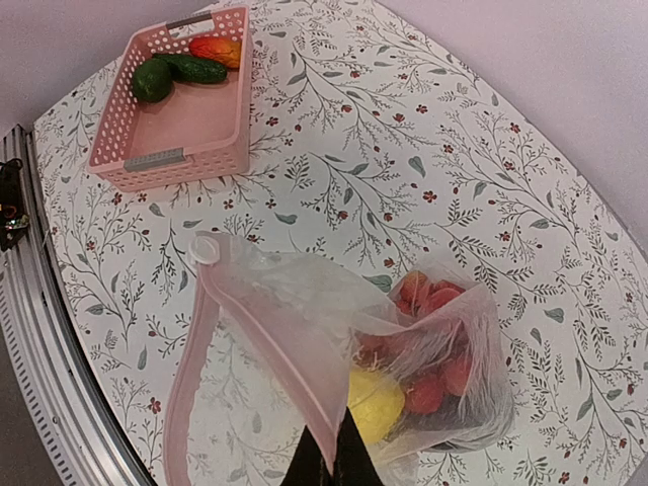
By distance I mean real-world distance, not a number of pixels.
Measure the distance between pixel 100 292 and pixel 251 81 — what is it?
0.375m

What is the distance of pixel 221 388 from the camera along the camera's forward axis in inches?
13.19

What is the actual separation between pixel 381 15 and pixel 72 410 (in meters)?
0.799

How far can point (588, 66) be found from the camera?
31.3 centimetres

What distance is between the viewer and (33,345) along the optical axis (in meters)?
0.356

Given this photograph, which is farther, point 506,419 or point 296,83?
point 296,83

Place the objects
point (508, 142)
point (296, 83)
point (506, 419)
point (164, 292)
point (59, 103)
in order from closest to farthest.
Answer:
point (506, 419) → point (164, 292) → point (508, 142) → point (296, 83) → point (59, 103)

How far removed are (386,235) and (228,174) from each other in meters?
0.214

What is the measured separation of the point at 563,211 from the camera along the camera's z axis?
393mm

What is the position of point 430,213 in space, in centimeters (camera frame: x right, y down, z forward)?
(12.6, -3.3, 40.0)

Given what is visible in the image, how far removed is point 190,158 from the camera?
0.366 meters

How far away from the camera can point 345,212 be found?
1.328 ft

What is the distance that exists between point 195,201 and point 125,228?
11.0 centimetres

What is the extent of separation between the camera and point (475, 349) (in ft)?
0.996

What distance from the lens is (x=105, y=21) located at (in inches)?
19.85

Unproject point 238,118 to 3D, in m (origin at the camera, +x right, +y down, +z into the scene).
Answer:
(-0.097, -0.135, 0.360)

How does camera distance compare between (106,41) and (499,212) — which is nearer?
(499,212)

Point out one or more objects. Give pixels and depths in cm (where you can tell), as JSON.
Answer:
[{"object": "bag", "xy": [304, 304]}, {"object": "basket", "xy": [188, 126], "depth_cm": 46.0}, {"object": "pinkish zipper", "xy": [193, 376]}]
